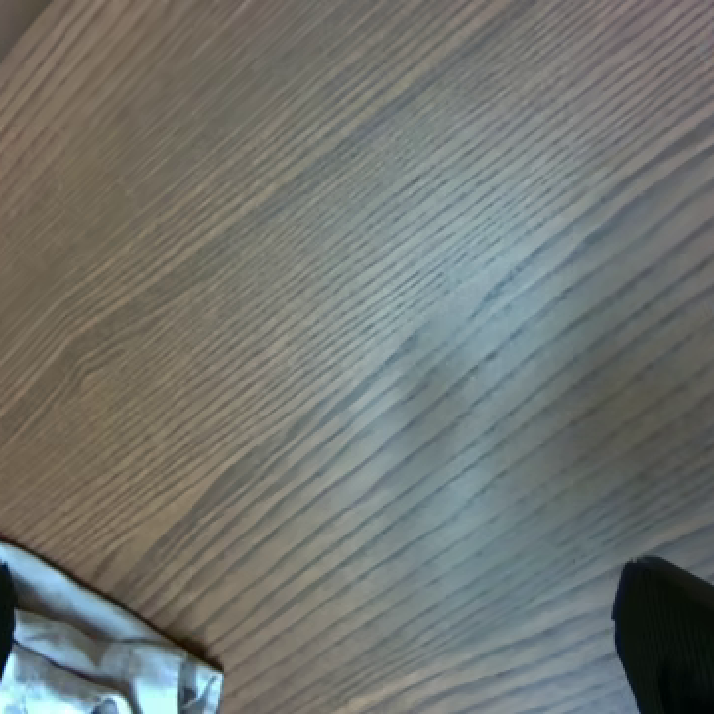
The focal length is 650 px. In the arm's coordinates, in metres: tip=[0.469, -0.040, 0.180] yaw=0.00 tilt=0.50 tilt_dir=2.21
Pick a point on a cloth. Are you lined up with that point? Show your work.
Cloth: pixel (92, 663)
Spot straight below the gripper: (453, 424)
Gap right in the picture: about -0.181 m
Gap up in the picture: about -0.131 m
Picture right, in the arm's axes = (cos(yaw), sin(yaw)) = (cos(0.00), sin(0.00)) = (1.000, 0.000)
Picture up, in the arm's axes = (-sin(yaw), cos(yaw)) = (0.000, 1.000)
Move = gap right * picture right + gap up * picture up = -0.181 * (1.000, 0.000) + (-0.131) * (0.000, 1.000) = (-0.181, -0.131) m
Target = tip + move = (0.469, -0.040) + (-0.181, -0.131) = (0.288, -0.171) m
Distance to move = sqrt((-0.181)^2 + (-0.131)^2) = 0.223 m
Lined up (within 0.02 m)? 0.223 >= 0.02, so no
